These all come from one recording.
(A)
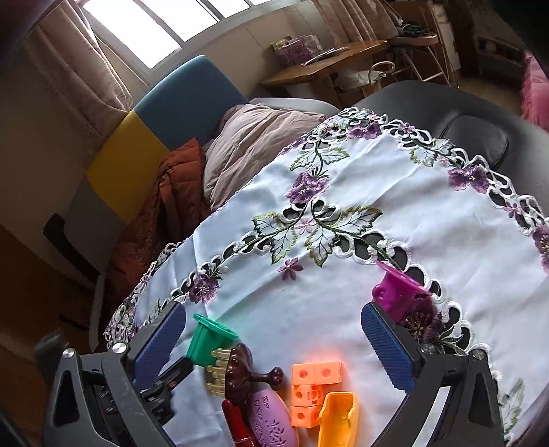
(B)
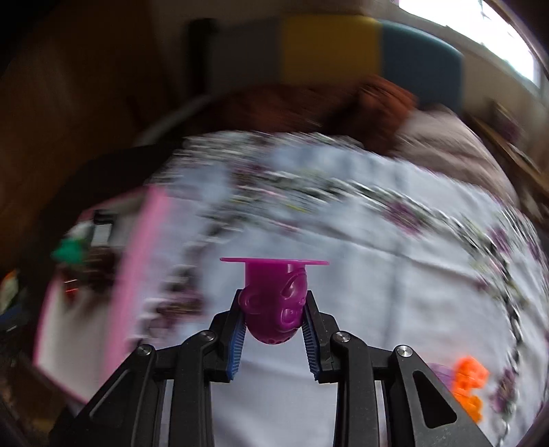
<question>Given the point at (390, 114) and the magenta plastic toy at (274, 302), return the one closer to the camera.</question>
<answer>The magenta plastic toy at (274, 302)</answer>
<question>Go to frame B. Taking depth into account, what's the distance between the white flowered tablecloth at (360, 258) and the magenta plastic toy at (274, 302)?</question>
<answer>0.149 m</answer>
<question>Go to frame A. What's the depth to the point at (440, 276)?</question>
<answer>0.144 m</answer>
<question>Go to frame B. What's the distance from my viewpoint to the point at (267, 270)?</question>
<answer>0.095 m</answer>
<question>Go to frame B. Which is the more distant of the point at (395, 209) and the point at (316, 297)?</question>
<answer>The point at (395, 209)</answer>
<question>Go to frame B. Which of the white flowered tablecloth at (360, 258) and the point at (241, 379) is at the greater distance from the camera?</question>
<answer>The white flowered tablecloth at (360, 258)</answer>
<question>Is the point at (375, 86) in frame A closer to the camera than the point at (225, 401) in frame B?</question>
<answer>No</answer>
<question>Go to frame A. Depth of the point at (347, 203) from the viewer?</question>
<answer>0.244 m</answer>
